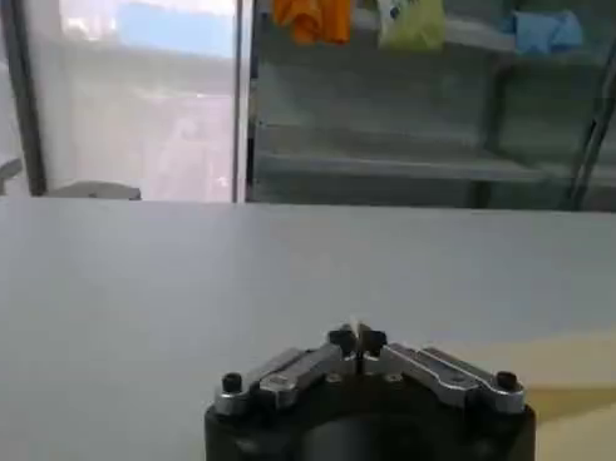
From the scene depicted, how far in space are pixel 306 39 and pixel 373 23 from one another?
0.171 m

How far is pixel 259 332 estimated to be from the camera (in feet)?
0.965

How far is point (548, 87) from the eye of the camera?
1.507 meters

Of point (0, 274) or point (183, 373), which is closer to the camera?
point (183, 373)

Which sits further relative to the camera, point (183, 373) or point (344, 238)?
point (344, 238)

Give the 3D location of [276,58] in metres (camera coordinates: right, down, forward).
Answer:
(-0.097, -0.546, 1.323)

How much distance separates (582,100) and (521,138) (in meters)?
0.295

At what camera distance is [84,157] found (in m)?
1.559

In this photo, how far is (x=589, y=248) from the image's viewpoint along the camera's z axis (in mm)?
511

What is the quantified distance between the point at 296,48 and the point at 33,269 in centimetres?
116.6

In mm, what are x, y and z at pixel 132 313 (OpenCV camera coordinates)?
(-125, 60, 302)

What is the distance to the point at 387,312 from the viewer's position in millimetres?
331

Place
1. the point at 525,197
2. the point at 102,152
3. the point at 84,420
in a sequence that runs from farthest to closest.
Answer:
the point at 102,152
the point at 525,197
the point at 84,420

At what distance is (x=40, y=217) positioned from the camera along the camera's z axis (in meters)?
0.438

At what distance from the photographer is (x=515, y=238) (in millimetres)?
518

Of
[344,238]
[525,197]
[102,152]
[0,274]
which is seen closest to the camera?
[0,274]

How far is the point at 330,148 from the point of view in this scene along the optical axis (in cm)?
119.4

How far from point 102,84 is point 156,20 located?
0.290 m

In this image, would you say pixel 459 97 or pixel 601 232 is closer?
pixel 601 232

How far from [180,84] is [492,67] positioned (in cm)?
112.7

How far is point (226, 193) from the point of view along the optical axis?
1682 mm

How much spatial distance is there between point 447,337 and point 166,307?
0.213 metres

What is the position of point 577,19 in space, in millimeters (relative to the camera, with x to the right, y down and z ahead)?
(764, -598, 1128)
